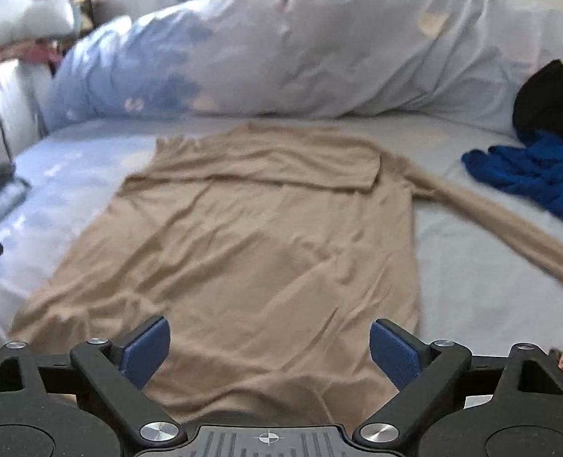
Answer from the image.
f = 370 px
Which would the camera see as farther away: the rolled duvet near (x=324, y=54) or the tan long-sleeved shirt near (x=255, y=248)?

The rolled duvet is further.

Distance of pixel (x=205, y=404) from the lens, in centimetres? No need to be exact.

It's 30 cm away.

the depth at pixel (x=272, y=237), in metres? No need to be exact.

Looks like 0.47 m.

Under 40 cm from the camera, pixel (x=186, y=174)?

No.

